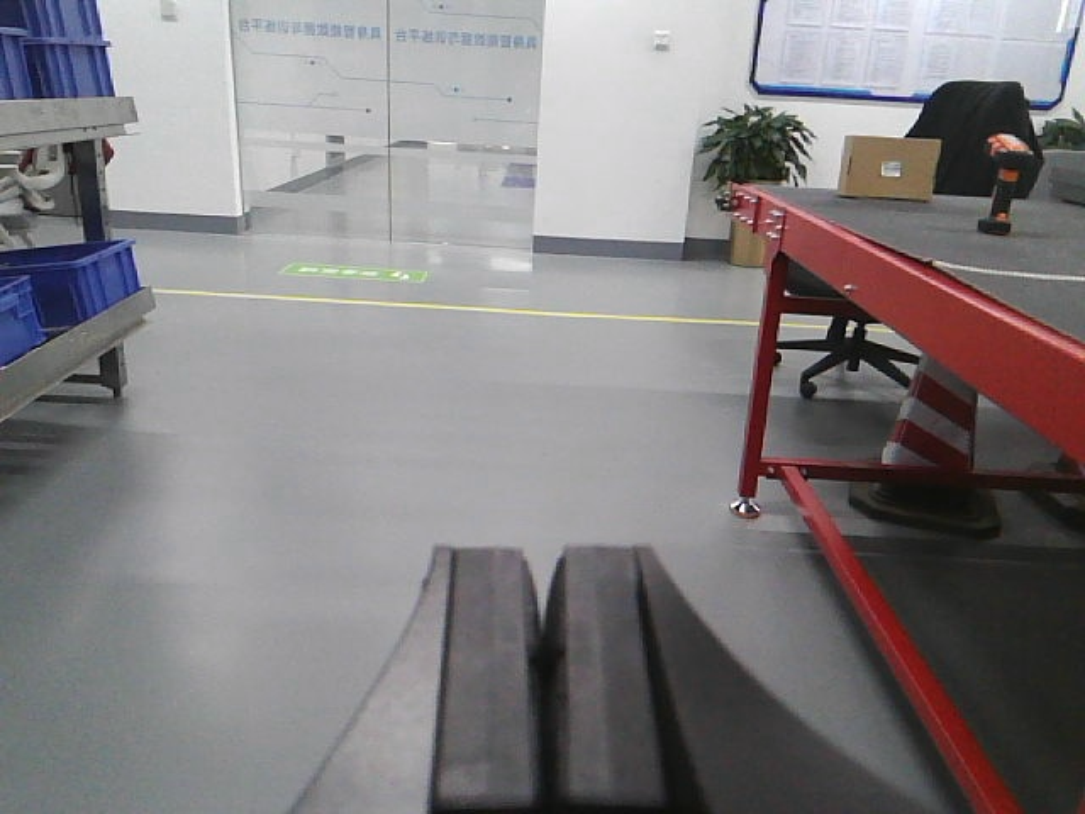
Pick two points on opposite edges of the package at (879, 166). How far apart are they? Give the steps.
Physical size ≈ 23.3 cm
Edges: (841, 164), (934, 170)
Size in pixels = sqrt((934 - 841)^2 + (170 - 164)^2) = 93 px
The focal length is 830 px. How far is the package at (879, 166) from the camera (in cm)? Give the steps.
Distance = focal length * physical size / size in pixels = 830 * 23.3 / 93 = 207.9 cm
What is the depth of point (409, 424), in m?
2.527
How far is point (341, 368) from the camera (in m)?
2.963
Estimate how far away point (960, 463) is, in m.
2.052
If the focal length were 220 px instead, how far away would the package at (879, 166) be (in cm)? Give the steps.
Distance = focal length * physical size / size in pixels = 220 * 23.3 / 93 = 55.1 cm
